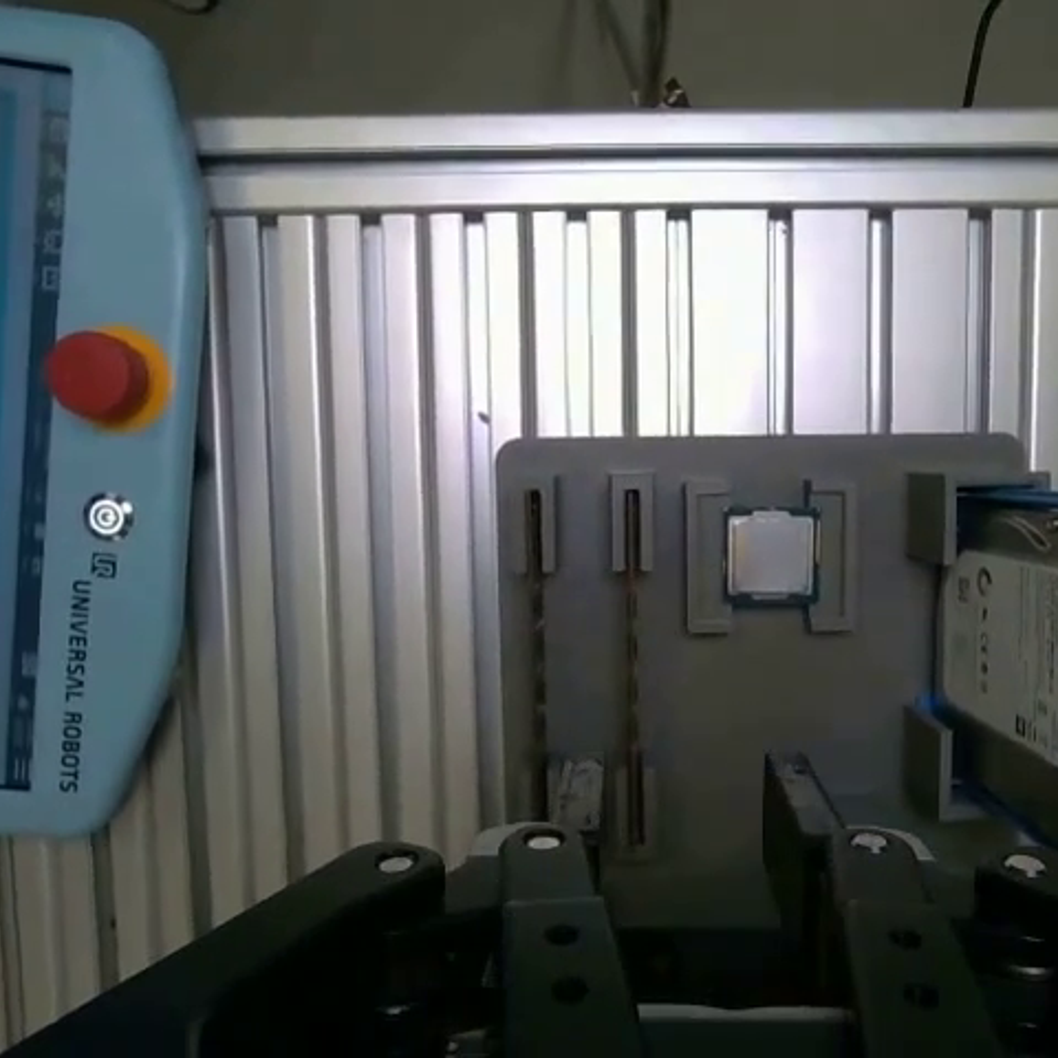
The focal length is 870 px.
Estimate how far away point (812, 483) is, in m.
0.331
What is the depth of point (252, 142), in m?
0.331
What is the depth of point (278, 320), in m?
0.340
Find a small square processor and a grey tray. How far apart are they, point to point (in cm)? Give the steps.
Small square processor: pixel (763, 554), depth ~ 33.0 cm
Grey tray: pixel (576, 494), depth ~ 33.6 cm
Gap in the image plane ~ 7.5 cm
Depth gap = 33.6 - 33.0 = 0.6 cm
Distance = sqrt(gap in the image plane**2 + depth gap**2) = sqrt(7.5**2 + 0.6**2) = 7.5 cm
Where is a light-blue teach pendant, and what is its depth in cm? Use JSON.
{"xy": [29, 441], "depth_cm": 31.2}
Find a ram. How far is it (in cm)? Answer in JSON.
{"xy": [631, 660], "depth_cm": 33.9}
